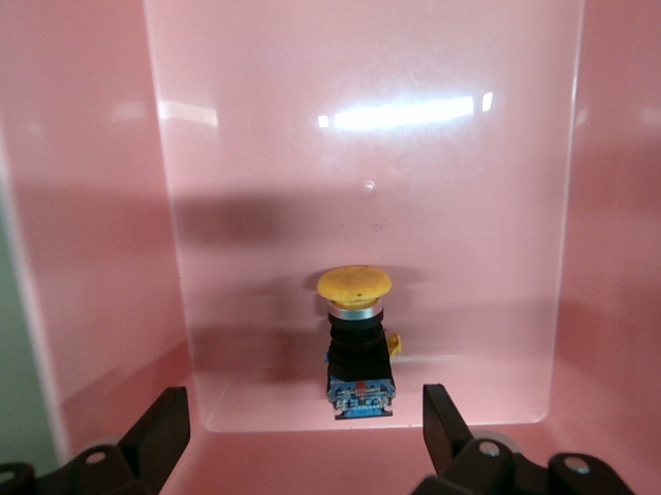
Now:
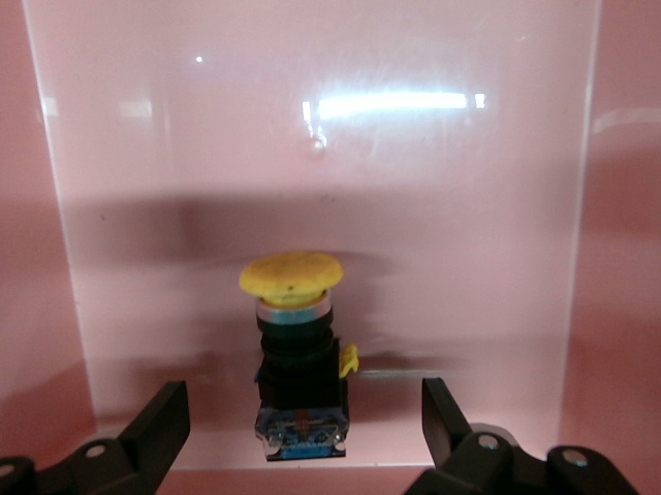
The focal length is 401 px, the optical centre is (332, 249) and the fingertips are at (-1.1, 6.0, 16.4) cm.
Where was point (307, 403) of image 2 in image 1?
[365, 376]
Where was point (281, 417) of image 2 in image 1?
[346, 386]
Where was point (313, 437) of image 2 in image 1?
[369, 401]
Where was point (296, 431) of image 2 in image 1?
[357, 397]
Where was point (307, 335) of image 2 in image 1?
[365, 328]
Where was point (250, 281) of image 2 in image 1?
[328, 289]
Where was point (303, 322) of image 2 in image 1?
[362, 318]
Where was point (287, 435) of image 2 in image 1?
[350, 400]
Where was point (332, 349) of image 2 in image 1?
[382, 337]
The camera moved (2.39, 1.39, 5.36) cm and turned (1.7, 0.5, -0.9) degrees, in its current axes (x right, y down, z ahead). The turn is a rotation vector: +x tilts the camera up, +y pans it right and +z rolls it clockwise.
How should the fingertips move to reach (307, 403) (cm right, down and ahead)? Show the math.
Same point in image 1: (365, 376)
Lens distortion: small
With the camera's turn undone = (365, 376) rotated by (-1.7, -0.5, 0.9) degrees = (360, 390)
Disparity in x = 360 - 307 = 53 px
Pixels from centre = 360 - 332 = 28 px
Depth = (focal length * move right - pixels from centre * move ahead) / disparity = (401 * 2.39 - 28 * 5.36) / 53 = (958.39 - 150.08) / 53 = 808.31 / 53 = 15.3 cm
Right of the camera = (x - centre x) * depth / focal length = (307 - 332) * 15.3 / 401 = -1.0 cm
Down from the camera = (y - centre y) * depth / focal length = (403 - 249) * 15.3 / 401 = 5.9 cm
Offset = (right, down, depth) - fingertips = (-1.0, 5.9, 15.3) - (-1.1, 6.0, 16.4) = (0.1, -0.1, -1.1) cm
Between the fingers? yes
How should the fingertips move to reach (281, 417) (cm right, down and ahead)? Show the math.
Same point in image 1: (346, 386)
Lens distortion: small
With the camera's turn undone = (346, 386) rotated by (-1.7, -0.5, 0.9) degrees = (340, 400)
Disparity in x = 340 - 281 = 59 px
Pixels from centre = 340 - 332 = 8 px
Depth = (focal length * move right - pixels from centre * move ahead) / disparity = (401 * 2.39 - 8 * 5.36) / 59 = (958.39 - 42.88) / 59 = 915.51 / 59 = 15.5 cm
Right of the camera = (x - centre x) * depth / focal length = (281 - 332) * 15.5 / 401 = -2.0 cm
Down from the camera = (y - centre y) * depth / focal length = (417 - 249) * 15.5 / 401 = 6.5 cm
Offset = (right, down, depth) - fingertips = (-2.0, 6.5, 15.5) - (-1.1, 6.0, 16.4) = (-0.9, 0.5, -0.9) cm
Between the fingers? yes
